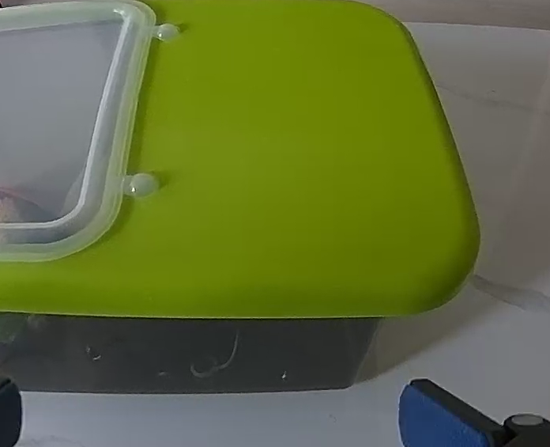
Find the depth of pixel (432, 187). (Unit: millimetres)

268 mm

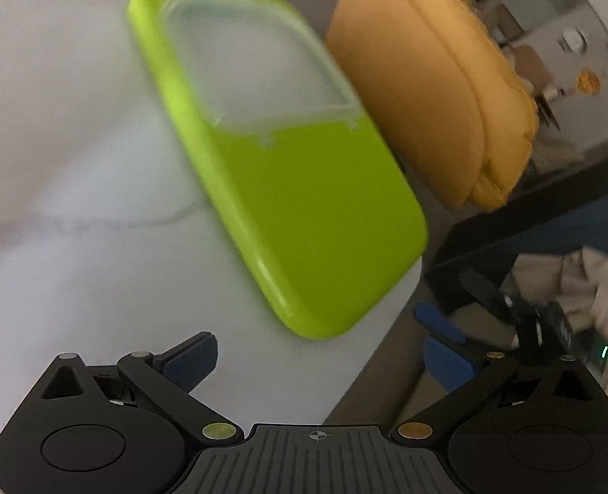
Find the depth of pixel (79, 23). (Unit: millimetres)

162 mm

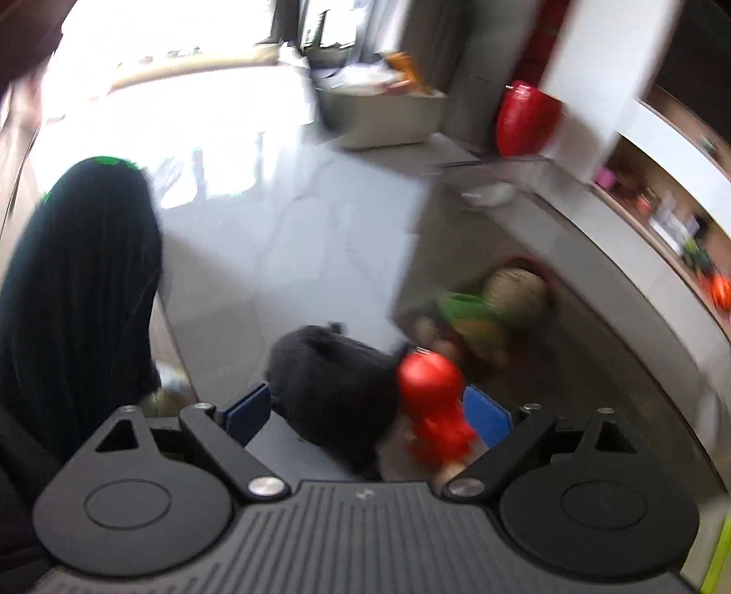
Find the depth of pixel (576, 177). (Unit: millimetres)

1276 mm

